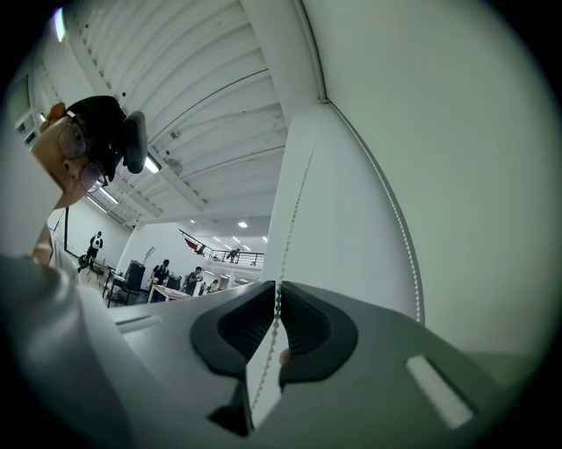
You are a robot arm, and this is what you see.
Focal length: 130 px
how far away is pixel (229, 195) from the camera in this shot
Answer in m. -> Roughly 1.91 metres.
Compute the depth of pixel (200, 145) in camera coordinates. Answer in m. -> Roughly 1.23 metres.
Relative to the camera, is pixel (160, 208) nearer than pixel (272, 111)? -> No.
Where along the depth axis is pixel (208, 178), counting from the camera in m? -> Roughly 1.65 metres.
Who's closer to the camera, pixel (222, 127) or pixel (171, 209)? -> Pixel (222, 127).
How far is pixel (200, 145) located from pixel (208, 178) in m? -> Roughly 0.51 metres.
